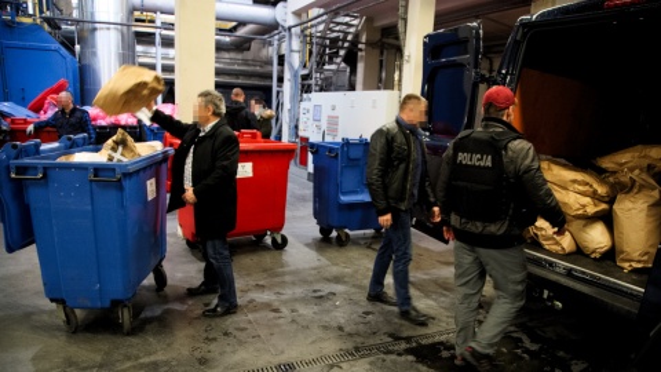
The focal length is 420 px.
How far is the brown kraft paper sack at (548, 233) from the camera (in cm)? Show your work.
Edge pixels: (529, 227), (576, 250)
Physical size ≈ 38.8 cm
Size in the image = √((576 - 529)² + (250 - 227)²) = 52 px
Distance from the camera = focal length · physical size / size in the image = 420 · 38.8 / 52 = 313.4 cm
